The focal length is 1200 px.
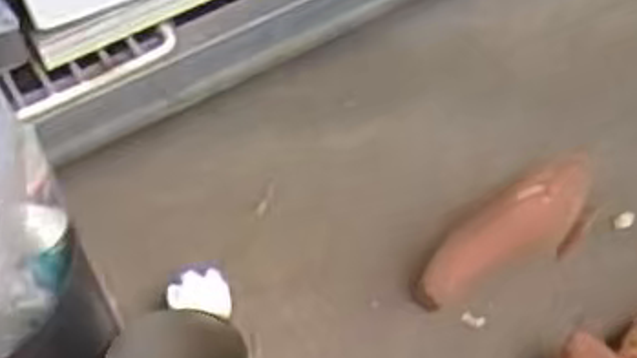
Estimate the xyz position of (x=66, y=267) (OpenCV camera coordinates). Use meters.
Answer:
(-0.175, 0.062, 0.848)

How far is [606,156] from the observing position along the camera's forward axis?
1.043m

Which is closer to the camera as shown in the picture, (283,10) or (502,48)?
(283,10)

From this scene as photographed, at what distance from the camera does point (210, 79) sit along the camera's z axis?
1013 mm

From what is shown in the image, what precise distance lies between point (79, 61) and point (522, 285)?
15.70 inches

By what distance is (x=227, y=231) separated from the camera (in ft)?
3.490

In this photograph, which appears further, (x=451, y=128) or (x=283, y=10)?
(x=451, y=128)

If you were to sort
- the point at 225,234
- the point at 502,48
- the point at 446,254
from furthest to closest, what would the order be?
the point at 502,48 → the point at 225,234 → the point at 446,254

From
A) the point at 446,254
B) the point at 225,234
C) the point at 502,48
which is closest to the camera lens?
the point at 446,254

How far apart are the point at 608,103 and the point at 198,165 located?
0.382 meters

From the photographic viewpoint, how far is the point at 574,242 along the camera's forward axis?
0.989 metres

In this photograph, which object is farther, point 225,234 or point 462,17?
point 462,17

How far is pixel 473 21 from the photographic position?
119.9 centimetres

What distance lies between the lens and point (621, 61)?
1126 mm

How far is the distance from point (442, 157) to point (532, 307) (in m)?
0.204

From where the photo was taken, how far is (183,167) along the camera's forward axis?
111.0cm

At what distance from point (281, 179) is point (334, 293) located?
13.9cm

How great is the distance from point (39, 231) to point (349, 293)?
11.57 inches

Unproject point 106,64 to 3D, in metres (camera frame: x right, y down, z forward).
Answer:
(-0.168, -0.091, 0.974)

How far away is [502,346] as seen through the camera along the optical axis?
0.930 meters

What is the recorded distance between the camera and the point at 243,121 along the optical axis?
1.149m

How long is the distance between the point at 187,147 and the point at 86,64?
18.1 cm

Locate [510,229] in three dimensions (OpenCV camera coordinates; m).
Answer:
(0.155, 0.040, 0.958)
